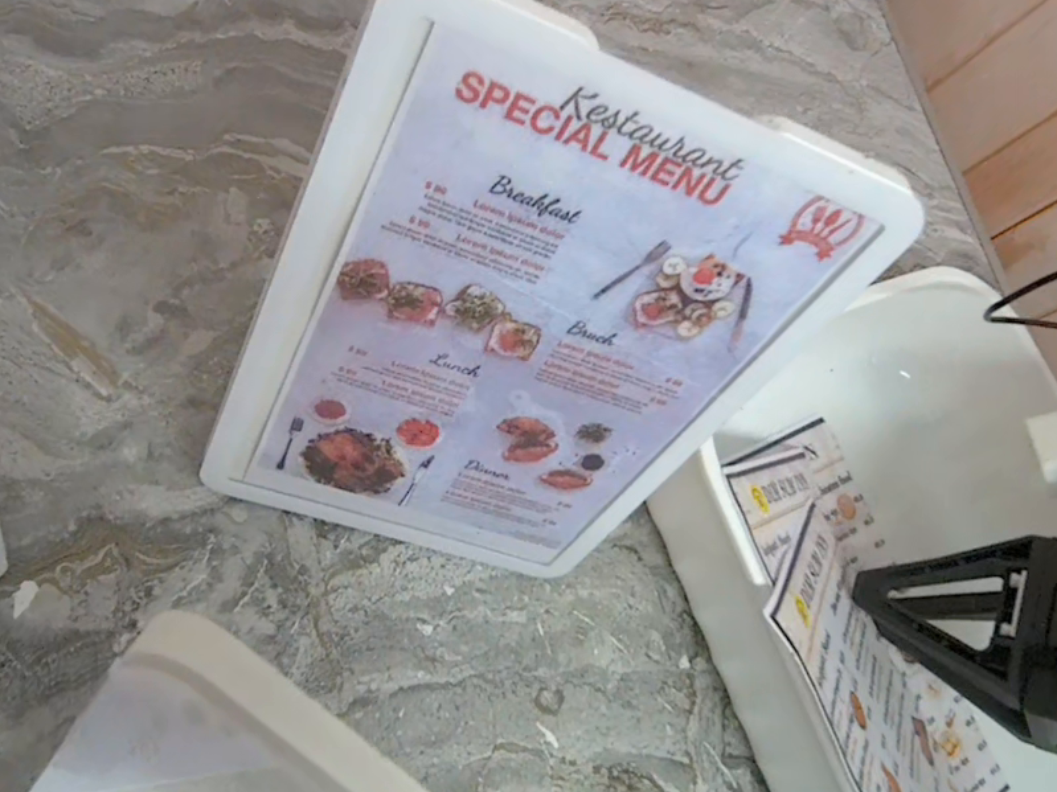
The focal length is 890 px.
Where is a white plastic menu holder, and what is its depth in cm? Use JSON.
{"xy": [562, 253], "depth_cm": 26.3}
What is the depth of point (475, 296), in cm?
27.6
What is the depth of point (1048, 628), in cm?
35.5
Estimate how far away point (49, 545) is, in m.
0.330
